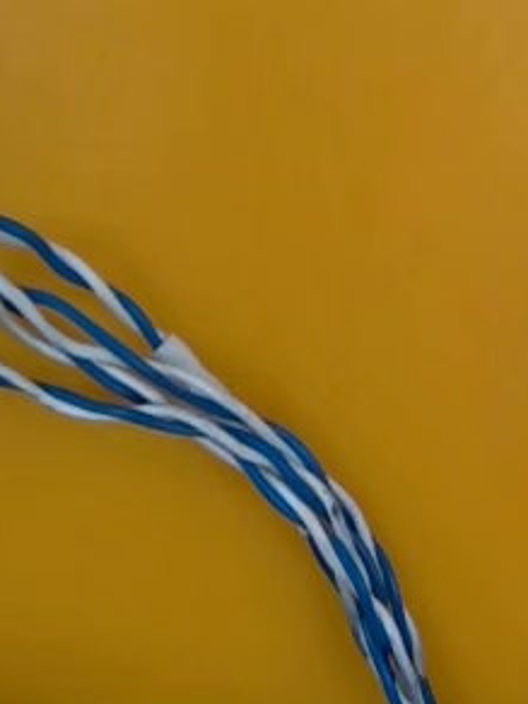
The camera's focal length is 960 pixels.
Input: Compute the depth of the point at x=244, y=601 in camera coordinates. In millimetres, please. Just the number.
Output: 95
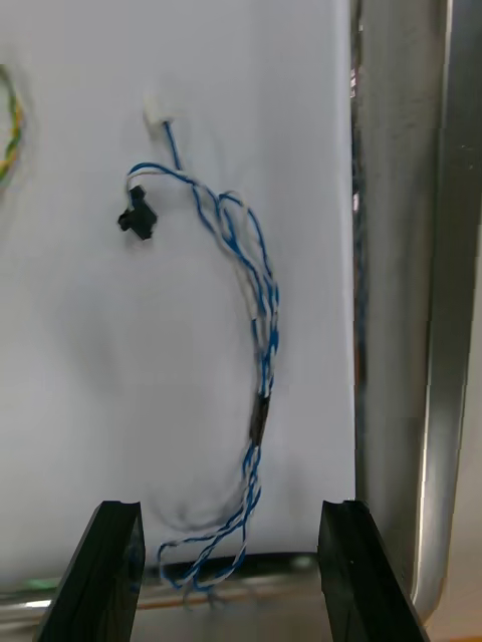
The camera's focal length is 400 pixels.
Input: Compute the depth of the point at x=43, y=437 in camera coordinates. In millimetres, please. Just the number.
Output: 136
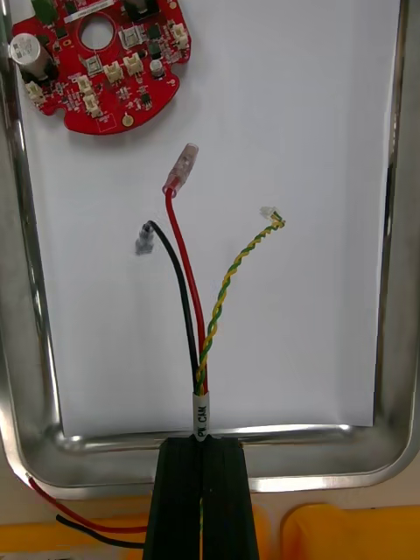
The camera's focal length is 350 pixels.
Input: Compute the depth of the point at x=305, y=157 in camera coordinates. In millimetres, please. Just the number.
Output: 201
